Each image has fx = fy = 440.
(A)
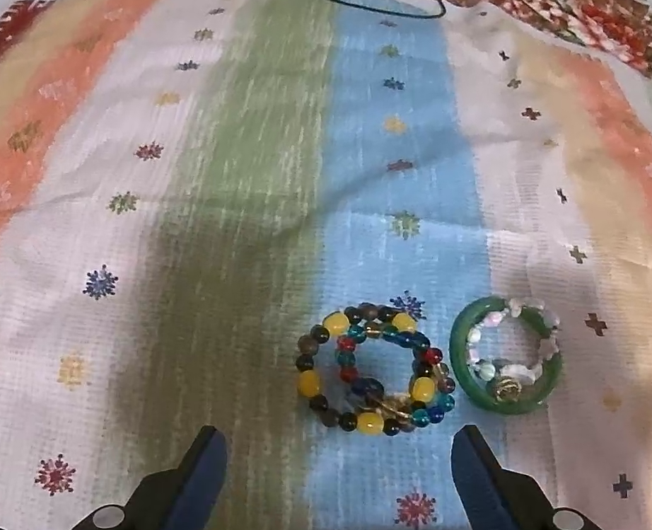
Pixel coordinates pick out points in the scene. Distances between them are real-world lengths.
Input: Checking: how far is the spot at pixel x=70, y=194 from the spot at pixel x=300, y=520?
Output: 260 millimeters.
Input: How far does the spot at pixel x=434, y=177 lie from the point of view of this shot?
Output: 311 millimeters.
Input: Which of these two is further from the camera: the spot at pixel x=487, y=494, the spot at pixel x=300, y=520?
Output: The spot at pixel x=300, y=520.
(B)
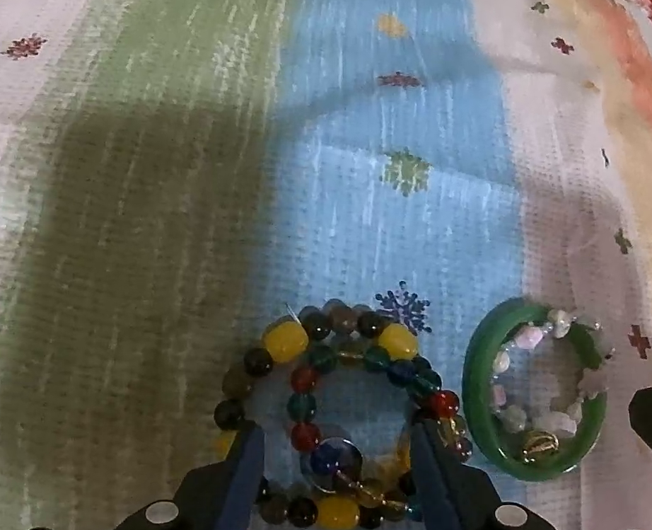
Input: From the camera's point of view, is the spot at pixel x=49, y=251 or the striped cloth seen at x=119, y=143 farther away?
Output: The striped cloth seen at x=119, y=143.
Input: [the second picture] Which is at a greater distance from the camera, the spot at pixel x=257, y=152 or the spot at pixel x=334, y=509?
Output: The spot at pixel x=257, y=152.
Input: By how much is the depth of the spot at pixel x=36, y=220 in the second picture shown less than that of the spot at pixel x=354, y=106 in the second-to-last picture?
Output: 223 millimeters.
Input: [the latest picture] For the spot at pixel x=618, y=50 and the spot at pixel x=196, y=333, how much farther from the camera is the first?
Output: 197 millimeters.
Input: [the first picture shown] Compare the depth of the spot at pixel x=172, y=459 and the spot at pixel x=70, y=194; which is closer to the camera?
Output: The spot at pixel x=172, y=459.
